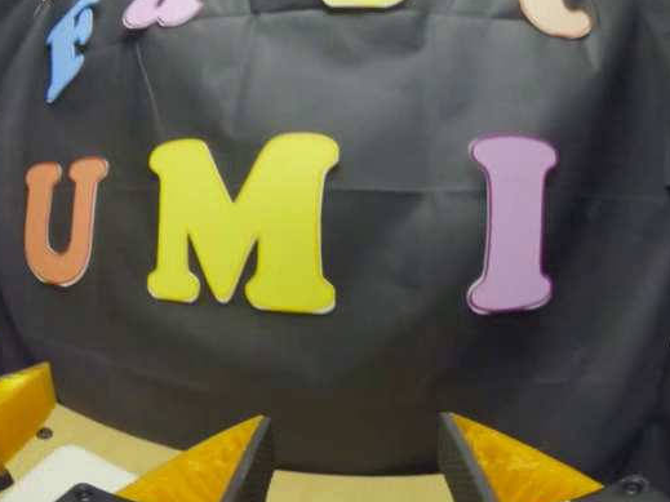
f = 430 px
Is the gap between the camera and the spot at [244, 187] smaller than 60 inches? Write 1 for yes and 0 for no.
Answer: 1
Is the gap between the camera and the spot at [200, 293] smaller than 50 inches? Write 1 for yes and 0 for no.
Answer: 1
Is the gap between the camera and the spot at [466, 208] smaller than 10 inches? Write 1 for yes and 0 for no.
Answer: 0
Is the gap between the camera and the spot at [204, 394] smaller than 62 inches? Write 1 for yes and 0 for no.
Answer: 1
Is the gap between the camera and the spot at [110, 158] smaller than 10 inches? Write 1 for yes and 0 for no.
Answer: 0
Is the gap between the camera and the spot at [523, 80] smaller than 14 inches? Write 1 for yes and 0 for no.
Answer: 0
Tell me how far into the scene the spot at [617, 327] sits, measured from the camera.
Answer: Roughly 27.3 inches from the viewpoint.
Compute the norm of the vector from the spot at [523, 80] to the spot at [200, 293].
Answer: Somewhere around 29.9 inches.
